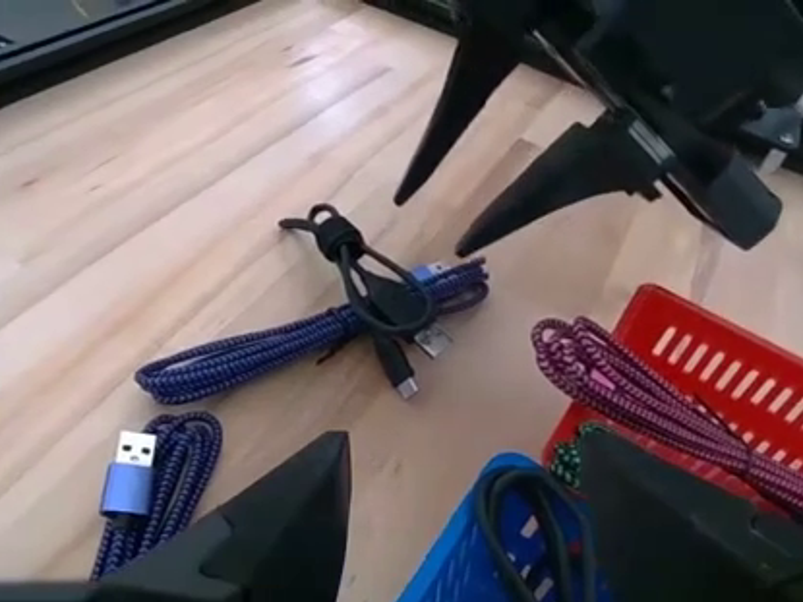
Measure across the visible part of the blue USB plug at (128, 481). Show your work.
Actual size ≈ 2.9 cm
Edges: (124, 517), (134, 433)
Size in pixels = √((134 - 124)² + (517 - 433)²) = 85 px
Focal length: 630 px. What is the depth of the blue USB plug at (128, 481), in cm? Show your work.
Distance from the camera = focal length · actual size / size in pixels = 630 · 2.9 / 85 = 21.5 cm
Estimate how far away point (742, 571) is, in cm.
6.2
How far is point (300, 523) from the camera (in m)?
0.075
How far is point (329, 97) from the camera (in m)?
0.424
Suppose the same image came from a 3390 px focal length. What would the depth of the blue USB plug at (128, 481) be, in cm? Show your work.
Distance from the camera = focal length · actual size / size in pixels = 3390 · 2.9 / 85 = 115.7 cm
